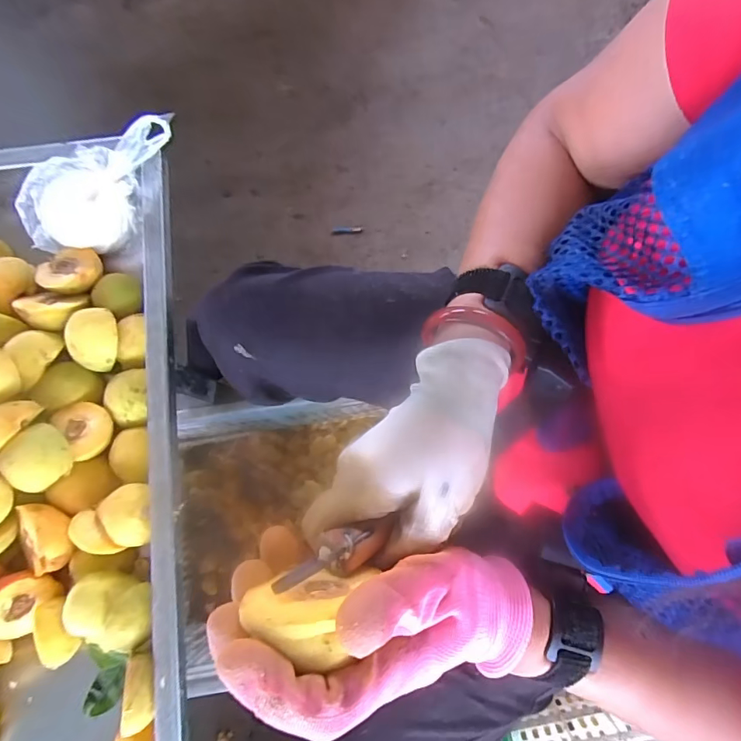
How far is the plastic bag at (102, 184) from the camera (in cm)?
48.2
